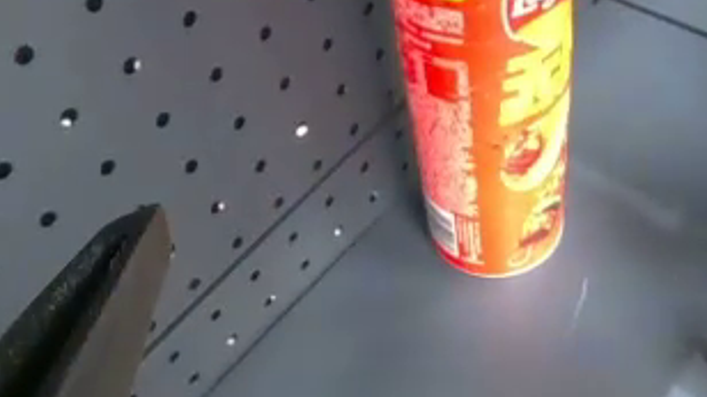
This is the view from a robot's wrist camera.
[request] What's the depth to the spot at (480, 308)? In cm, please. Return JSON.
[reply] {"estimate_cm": 34.3}
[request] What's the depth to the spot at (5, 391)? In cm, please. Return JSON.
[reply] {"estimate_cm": 8.9}
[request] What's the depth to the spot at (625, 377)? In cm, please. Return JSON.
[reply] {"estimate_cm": 31.1}
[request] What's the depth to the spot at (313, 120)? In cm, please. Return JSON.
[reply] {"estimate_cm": 31.1}
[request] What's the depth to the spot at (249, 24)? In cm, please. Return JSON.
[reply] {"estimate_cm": 26.2}
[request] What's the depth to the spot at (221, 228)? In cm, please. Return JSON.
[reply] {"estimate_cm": 29.5}
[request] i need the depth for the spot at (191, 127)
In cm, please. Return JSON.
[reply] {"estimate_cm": 26.2}
